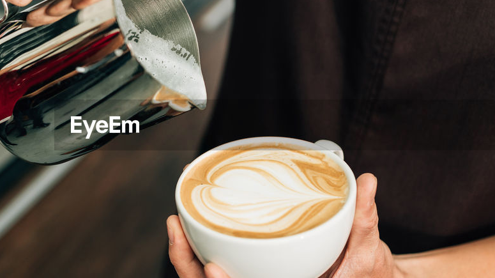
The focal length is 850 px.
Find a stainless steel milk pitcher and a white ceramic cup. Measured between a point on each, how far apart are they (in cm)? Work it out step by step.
Stainless steel milk pitcher: at (88, 66), depth ≈ 45.0 cm
White ceramic cup: at (278, 252), depth ≈ 45.2 cm
Gap across the image ≈ 14.1 cm
Depth gap = 45.2 - 45.0 = 0.2 cm
Distance = √(gap across the image² + depth gap²) = √(14.1² + 0.2²) = 14.1 cm
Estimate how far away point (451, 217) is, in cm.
59.6
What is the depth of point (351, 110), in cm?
61.2
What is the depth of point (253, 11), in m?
0.66
